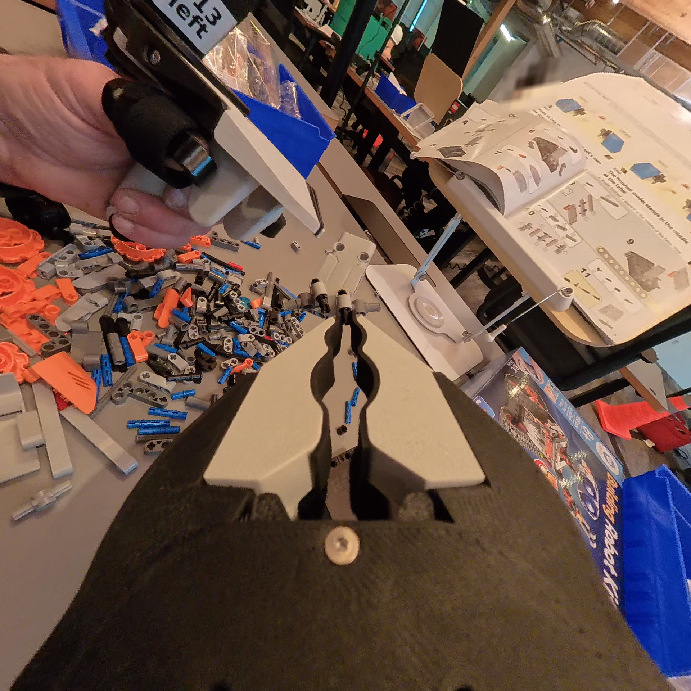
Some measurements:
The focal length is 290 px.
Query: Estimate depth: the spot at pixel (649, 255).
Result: The spot at pixel (649, 255) has a depth from the camera of 0.324 m.
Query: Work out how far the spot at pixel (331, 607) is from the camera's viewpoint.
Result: Along the camera's viewing axis, the spot at pixel (331, 607) is 0.043 m out.
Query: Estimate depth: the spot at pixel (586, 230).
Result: The distance between the camera and the spot at pixel (586, 230) comes out to 0.337 m.
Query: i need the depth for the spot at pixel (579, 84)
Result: The distance between the camera and the spot at pixel (579, 84) comes out to 0.398 m.
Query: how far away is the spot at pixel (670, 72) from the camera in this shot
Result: The scene depth at the spot at pixel (670, 72) is 4.189 m.
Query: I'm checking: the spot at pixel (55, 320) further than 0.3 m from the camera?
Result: No
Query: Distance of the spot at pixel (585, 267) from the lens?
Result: In camera coordinates, the spot at pixel (585, 267) has a depth of 0.328 m.
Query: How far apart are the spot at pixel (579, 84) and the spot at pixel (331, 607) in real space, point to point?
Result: A straight line from the spot at pixel (579, 84) to the spot at pixel (331, 607) would be 0.622 m long.
